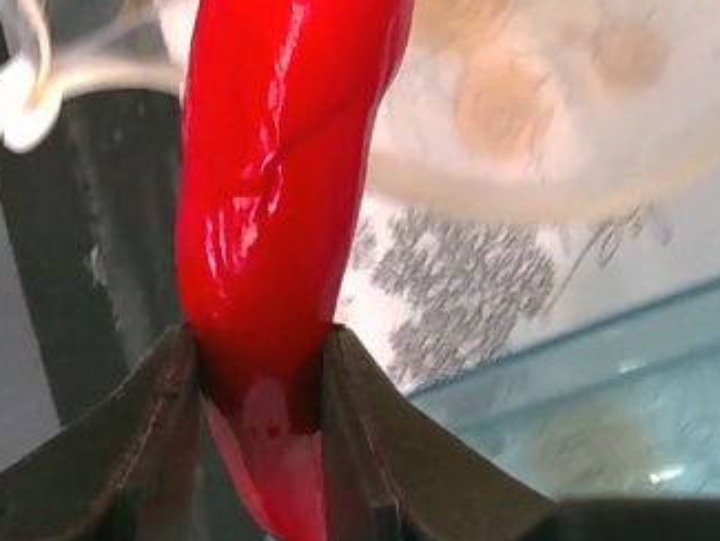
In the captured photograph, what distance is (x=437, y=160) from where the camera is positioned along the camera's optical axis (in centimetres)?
27.2

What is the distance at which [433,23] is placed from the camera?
0.868ft

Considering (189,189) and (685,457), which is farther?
(685,457)

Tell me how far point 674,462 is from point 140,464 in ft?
0.656

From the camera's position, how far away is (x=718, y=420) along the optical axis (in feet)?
0.796

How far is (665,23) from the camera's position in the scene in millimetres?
232

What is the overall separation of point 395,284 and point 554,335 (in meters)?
0.053

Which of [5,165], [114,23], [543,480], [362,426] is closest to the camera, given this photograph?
[362,426]

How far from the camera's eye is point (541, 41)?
0.249 meters

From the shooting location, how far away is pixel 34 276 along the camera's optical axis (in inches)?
14.92

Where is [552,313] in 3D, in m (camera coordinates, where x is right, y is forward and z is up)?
(0.055, 0.261, -0.012)

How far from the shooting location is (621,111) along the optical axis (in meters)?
0.242

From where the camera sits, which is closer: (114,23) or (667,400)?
(667,400)

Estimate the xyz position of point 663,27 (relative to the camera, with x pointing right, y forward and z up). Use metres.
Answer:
(0.079, 0.233, 0.064)

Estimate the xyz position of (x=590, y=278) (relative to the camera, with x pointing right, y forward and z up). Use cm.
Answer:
(6.4, 25.4, -0.2)

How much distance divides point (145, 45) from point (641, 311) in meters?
0.201

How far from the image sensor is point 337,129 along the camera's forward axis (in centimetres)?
12.1

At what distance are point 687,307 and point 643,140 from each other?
46 mm

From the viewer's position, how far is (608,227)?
0.817ft

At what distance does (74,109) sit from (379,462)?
0.986 feet

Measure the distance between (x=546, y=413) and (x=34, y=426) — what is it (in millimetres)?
247

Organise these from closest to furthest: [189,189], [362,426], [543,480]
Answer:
[362,426], [189,189], [543,480]

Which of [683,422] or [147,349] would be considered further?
[147,349]
